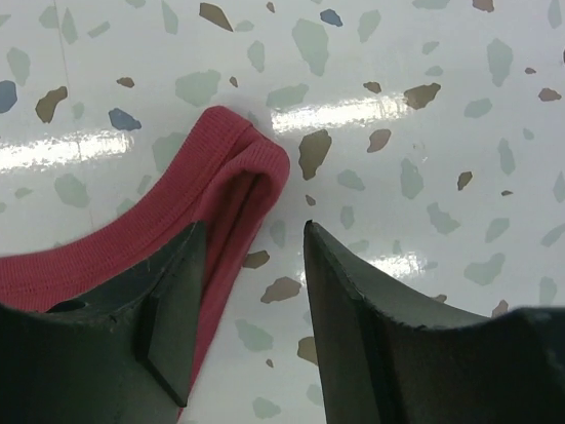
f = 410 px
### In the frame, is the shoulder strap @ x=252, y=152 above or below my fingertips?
above

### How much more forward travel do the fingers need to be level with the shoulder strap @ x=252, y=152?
4.3 cm

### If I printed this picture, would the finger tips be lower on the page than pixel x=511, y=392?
no

